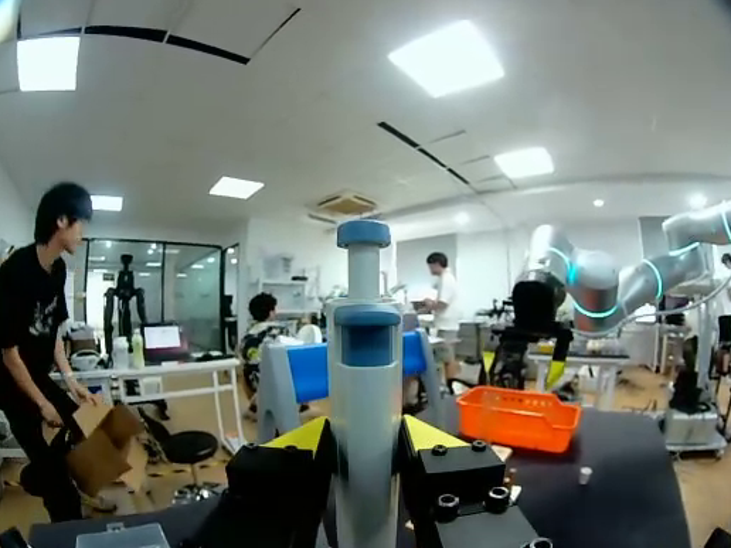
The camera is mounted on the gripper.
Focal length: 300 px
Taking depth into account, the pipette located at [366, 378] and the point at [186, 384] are 4327 millimetres apart.
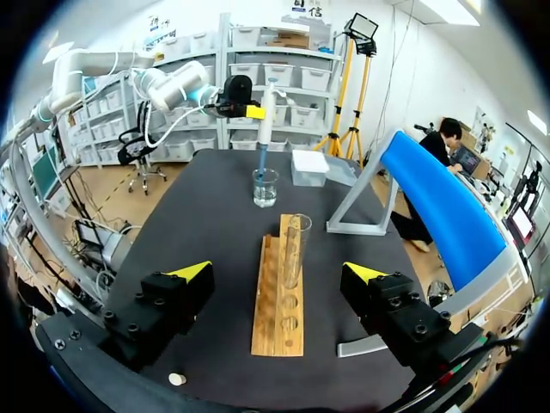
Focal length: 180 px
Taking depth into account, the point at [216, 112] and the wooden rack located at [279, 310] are 495 millimetres apart.
